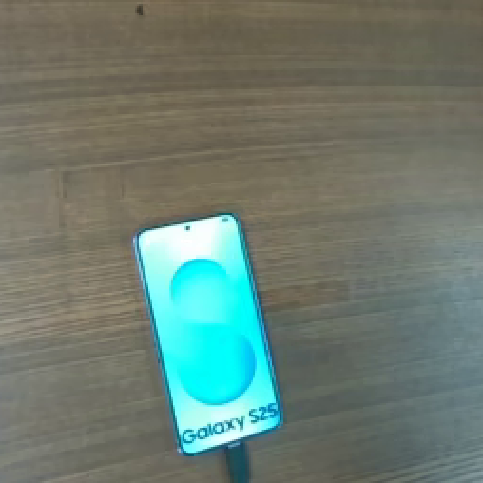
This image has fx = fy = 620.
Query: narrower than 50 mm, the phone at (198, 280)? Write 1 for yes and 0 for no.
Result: 0
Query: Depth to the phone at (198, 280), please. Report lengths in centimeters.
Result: 39.9 cm.
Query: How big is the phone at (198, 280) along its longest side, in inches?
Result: 5.6 in.
